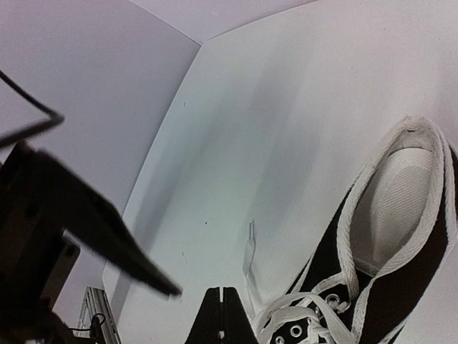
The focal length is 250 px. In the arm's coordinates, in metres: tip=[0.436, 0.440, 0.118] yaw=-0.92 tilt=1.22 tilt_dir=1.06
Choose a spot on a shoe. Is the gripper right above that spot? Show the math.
Shoe: at (390, 236)
Going straight down, the gripper lands at: (298, 297)
Error right in the image ≈ 0.057 m
Error up in the image ≈ 0.025 m
Image right, in the arm's axes = (cos(yaw), sin(yaw)) = (cos(-0.92), sin(-0.92)) = (0.606, -0.796)
Image up, in the arm's axes = (-sin(yaw), cos(yaw)) = (0.796, 0.606)
Move = error right × image right + error up × image up = 0.057 × (0.606, -0.796) + 0.025 × (0.796, 0.606) = (0.054, -0.030) m
Goal = tip + move = (0.436, 0.440) + (0.054, -0.030) = (0.490, 0.410) m
Length of the move = √(0.054² + (-0.030)²) = 0.062 m
Lined up (within 0.02 m)? 0.062 ≥ 0.02, so no
